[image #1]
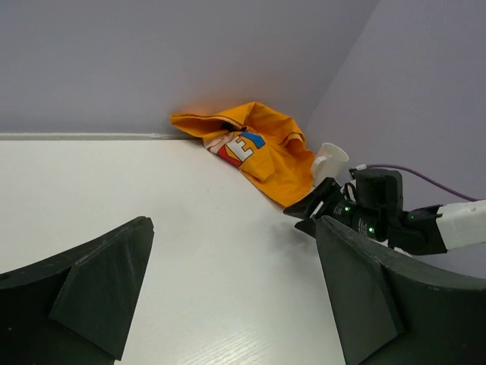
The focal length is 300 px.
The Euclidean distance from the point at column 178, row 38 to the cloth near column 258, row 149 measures 312 mm.
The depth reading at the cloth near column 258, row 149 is 764 mm.
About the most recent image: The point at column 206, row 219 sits 592 mm from the camera.
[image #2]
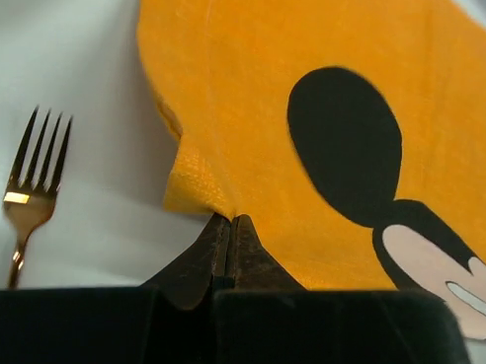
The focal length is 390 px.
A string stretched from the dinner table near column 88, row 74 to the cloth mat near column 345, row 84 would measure 216 mm.
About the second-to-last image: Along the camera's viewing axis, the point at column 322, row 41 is 838 mm out.
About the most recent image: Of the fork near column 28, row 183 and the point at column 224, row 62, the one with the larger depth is the point at column 224, row 62.
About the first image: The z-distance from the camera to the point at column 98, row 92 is 615 mm.
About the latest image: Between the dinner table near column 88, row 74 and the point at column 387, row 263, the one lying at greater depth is the point at column 387, row 263.
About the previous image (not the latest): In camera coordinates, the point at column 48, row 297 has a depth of 72 mm.
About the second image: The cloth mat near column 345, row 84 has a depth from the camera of 342 mm.
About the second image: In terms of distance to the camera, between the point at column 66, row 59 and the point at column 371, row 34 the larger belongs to the point at column 371, row 34.
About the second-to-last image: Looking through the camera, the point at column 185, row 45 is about 641 mm away.
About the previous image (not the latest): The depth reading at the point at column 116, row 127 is 696 mm.
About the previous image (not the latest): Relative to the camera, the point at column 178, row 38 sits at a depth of 622 mm.
